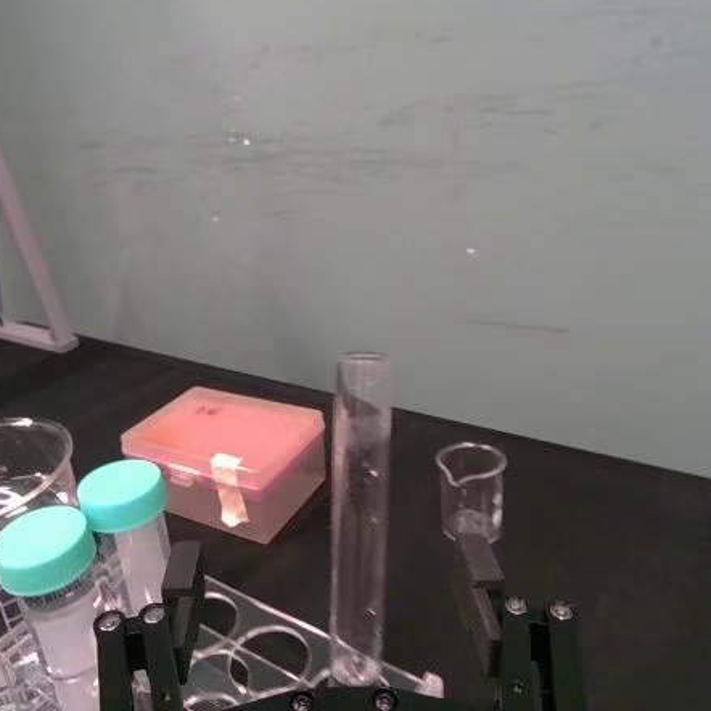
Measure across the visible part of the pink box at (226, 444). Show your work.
Real size ≈ 9.7 cm
Endpoints: (210, 527), (236, 394)
Apparent size = √((236 - 210)² + (527 - 394)²) = 136 px
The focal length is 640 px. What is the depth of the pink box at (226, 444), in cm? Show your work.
Distance = focal length · real size / apparent size = 640 · 9.7 / 136 = 45.6 cm
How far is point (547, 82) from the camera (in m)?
0.633
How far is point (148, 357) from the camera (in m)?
0.699
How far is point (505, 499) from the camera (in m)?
0.417
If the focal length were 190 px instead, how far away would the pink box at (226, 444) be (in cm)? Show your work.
Distance = focal length · real size / apparent size = 190 · 9.7 / 136 = 13.6 cm
